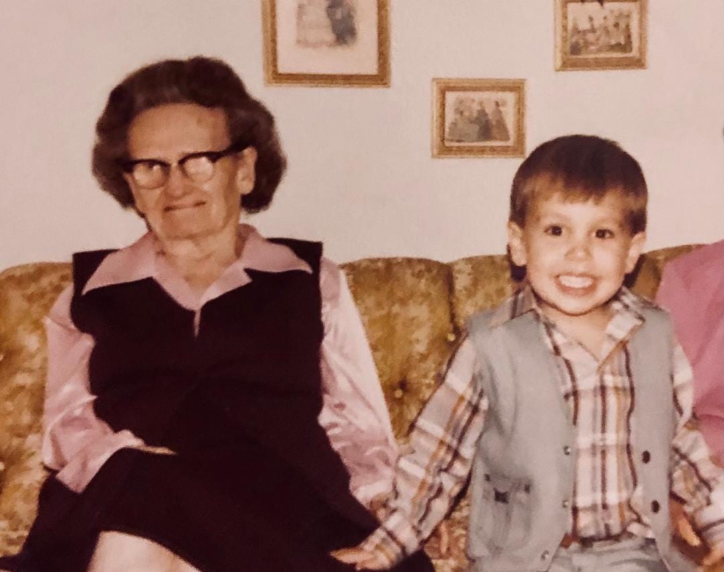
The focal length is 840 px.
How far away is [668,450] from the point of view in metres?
1.06

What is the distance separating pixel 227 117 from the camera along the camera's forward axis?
4.02 ft

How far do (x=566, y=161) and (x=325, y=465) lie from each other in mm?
506

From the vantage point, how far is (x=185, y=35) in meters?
1.26

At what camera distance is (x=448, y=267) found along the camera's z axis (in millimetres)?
1324

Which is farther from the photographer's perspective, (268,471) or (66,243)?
(66,243)

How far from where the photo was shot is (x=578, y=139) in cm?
113

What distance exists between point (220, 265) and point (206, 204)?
0.09m

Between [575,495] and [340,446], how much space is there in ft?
1.07

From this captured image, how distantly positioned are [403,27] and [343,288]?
405 millimetres

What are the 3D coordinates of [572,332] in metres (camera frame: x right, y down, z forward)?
(0.27, 0.06, 1.08)

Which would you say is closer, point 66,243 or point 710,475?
point 710,475

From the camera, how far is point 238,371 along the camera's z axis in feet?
3.73

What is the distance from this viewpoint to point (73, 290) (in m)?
1.23

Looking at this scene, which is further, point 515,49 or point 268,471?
point 515,49

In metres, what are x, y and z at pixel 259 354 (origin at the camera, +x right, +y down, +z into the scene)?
(-0.14, 0.09, 1.15)

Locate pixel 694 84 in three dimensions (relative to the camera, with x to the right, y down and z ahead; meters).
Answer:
(0.50, -0.30, 1.27)

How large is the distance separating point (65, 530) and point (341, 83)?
0.74 metres

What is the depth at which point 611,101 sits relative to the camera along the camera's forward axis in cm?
129

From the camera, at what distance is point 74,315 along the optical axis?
120 cm

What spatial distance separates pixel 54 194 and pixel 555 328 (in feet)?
2.56
